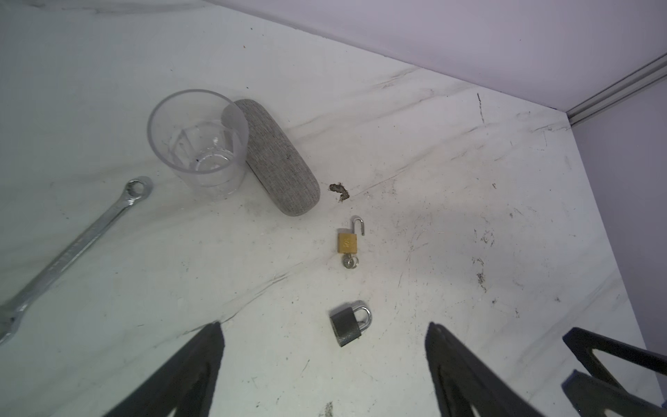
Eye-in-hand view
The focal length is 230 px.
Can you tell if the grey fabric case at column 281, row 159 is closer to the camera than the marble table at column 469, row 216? yes
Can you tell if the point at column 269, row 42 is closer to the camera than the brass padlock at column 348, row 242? no
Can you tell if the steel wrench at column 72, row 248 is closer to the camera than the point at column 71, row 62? yes
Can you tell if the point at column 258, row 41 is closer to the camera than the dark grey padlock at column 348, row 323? no
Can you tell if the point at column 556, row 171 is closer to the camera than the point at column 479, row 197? no
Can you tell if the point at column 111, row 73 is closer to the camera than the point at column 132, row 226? no
